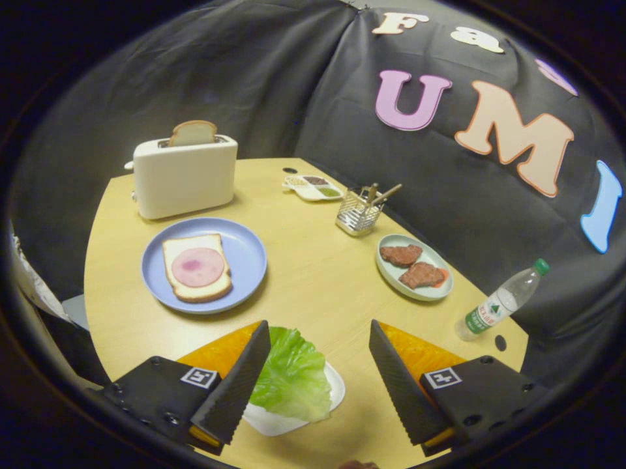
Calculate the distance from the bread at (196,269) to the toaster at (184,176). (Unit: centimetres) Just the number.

20.2

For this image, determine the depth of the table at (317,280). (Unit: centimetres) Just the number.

36.7

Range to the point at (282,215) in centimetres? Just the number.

49.9

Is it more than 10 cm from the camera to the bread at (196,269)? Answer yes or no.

yes

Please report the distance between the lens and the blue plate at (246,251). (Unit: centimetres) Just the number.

35.5

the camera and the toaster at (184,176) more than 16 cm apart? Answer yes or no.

yes

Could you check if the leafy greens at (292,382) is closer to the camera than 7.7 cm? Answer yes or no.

no

